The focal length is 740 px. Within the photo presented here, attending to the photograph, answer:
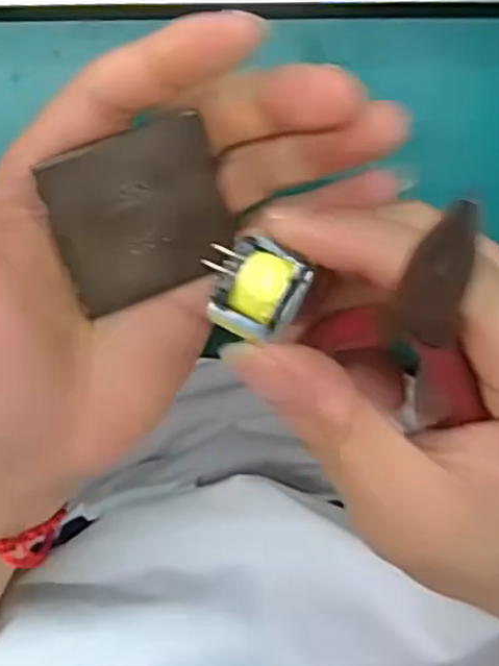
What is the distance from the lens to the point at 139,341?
219 mm

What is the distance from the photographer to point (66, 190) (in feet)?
0.643

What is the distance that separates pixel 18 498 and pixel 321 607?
0.165 metres

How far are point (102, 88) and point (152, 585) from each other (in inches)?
9.28

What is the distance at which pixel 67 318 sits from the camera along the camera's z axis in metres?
0.207

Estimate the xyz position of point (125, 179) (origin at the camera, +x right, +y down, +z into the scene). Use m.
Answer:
(-0.035, -0.044, 0.201)

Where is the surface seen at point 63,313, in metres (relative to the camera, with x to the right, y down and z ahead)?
(-0.054, -0.006, 0.205)

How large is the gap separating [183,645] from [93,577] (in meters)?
0.047

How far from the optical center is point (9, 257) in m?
0.192

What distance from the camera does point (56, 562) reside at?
13.45 inches

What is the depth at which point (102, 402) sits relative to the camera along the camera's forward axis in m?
0.218

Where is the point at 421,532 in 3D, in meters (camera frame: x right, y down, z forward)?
(0.038, 0.045, 0.192)

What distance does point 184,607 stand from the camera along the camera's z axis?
0.339 m

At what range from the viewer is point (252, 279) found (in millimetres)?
179

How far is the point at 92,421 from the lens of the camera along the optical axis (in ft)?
0.722
